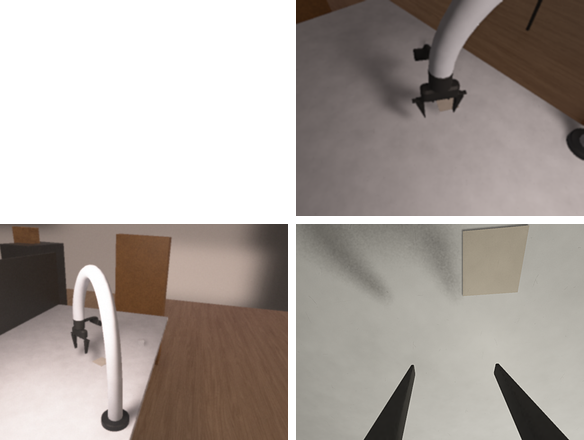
Operator: Give me the depth of the spot at x=330, y=318.
Robot: 179 millimeters.
Operator: Give me the depth of the tile at x=493, y=260.
Robot: 146 millimeters.
Operator: Give me the depth of the spot at x=522, y=332.
Robot: 186 millimeters.
Operator: Give me the depth of the spot at x=577, y=237.
Robot: 138 millimeters.
Operator: Give me the depth of the spot at x=427, y=270.
Robot: 153 millimeters.
Operator: Give me the depth of the spot at x=346, y=382.
Robot: 231 millimeters.
